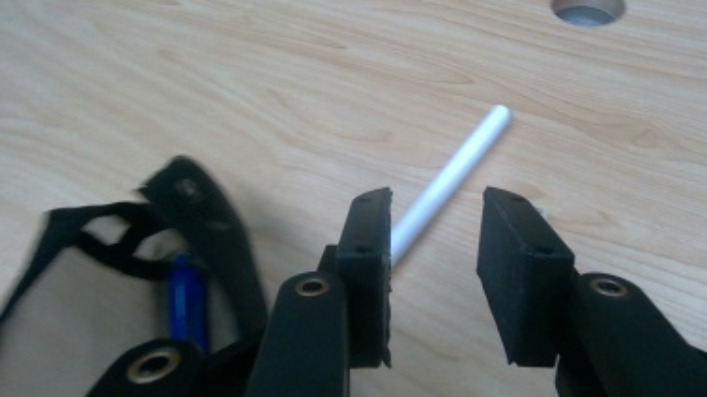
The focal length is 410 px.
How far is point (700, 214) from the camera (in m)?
0.194
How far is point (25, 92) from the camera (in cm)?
31.3
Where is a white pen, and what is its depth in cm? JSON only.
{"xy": [453, 178], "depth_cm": 21.1}
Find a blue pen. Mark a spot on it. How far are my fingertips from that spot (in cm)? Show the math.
Where the fingertips would meet: pixel (428, 229), depth ≈ 11.2 cm
Blue pen: pixel (189, 300), depth ≈ 19.8 cm
Forward = object depth − fingertip depth = 19.8 − 11.2 = 8.6 cm
Right of the fingertips ≈ -10.9 cm
Down from the fingertips ≈ 4.0 cm
Total distance = √(forward² + right² + down²) = √(8.6² + (-10.9)² + 4.0²) = 14.4 cm
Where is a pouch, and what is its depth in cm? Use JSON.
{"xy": [201, 218], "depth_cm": 15.2}
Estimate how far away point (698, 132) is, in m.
0.219
